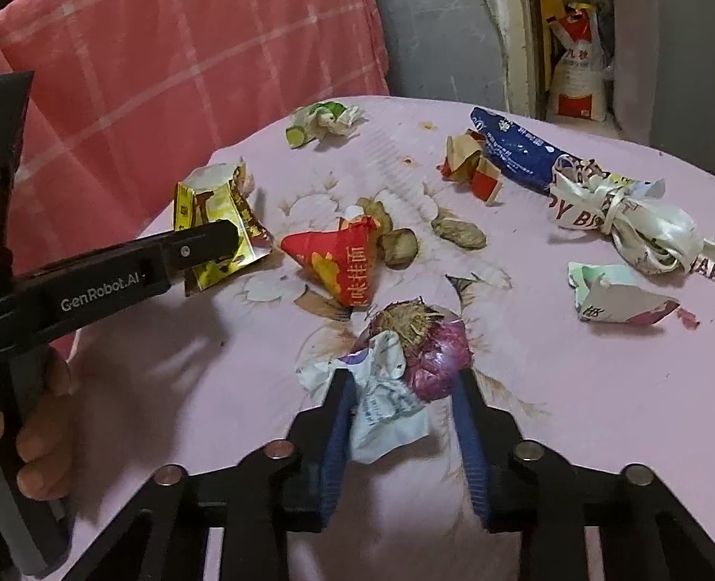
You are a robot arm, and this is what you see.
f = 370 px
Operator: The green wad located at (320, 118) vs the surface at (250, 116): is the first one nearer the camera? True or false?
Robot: True.
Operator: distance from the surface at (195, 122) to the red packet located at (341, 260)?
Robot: Somewhere around 9.8 inches.
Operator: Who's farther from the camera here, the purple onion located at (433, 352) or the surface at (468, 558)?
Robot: The purple onion located at (433, 352) is farther.
